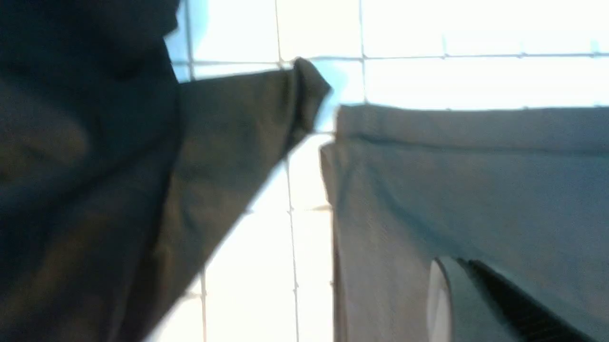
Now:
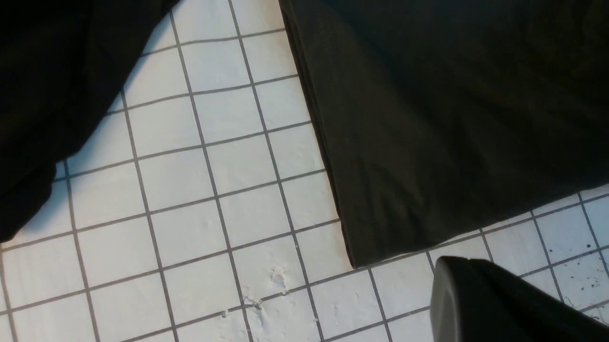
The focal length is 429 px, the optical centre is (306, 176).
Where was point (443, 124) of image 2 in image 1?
out of view
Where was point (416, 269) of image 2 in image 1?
out of view
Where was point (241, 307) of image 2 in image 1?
out of view
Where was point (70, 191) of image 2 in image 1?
out of view
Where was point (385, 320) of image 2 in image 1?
out of view
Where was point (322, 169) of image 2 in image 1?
out of view
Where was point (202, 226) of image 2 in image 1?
out of view
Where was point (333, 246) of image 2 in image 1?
out of view
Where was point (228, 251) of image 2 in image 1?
out of view
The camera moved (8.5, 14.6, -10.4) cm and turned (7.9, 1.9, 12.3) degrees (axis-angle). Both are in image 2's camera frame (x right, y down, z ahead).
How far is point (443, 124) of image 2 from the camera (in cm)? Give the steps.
In image 1: out of view, so can't triangulate
Depth ≈ 33.8 cm
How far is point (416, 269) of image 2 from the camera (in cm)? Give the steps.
In image 1: out of view, so can't triangulate
Depth ≈ 32.0 cm
